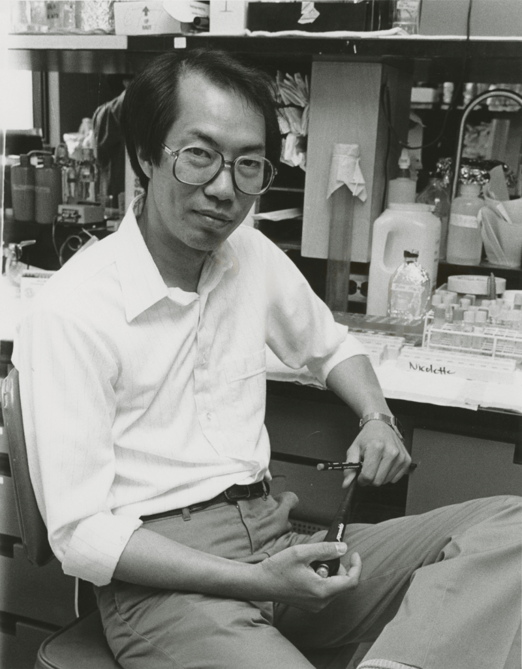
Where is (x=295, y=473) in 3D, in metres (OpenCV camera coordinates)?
(0.09, 0.34, 1.79)

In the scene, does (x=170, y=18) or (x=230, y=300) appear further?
(x=170, y=18)

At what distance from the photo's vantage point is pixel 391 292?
2.15 metres

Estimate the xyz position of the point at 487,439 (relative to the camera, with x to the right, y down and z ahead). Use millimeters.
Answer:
(483, 224, 1568)

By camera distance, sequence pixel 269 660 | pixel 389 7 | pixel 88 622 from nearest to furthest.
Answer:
pixel 269 660 → pixel 88 622 → pixel 389 7

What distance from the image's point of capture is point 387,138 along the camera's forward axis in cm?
231

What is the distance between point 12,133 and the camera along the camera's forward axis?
2713 mm

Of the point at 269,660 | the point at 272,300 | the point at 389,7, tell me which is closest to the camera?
the point at 269,660

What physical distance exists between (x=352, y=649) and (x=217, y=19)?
1628mm

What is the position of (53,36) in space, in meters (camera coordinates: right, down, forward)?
(-0.62, -0.88, 2.18)

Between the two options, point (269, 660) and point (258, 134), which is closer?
point (269, 660)

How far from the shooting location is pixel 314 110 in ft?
7.34

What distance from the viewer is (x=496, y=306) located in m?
2.01

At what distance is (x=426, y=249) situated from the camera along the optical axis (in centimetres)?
218

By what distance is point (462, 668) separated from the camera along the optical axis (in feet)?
3.36

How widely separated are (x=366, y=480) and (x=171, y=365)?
43cm

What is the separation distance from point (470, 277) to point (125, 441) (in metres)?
1.31

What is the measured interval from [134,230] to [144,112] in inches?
8.4

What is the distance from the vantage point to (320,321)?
5.43 ft

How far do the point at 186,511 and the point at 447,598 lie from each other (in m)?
0.46

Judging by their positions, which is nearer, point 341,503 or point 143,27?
point 341,503

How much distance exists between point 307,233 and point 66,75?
3.60 ft

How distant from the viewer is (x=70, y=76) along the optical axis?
2.65 metres
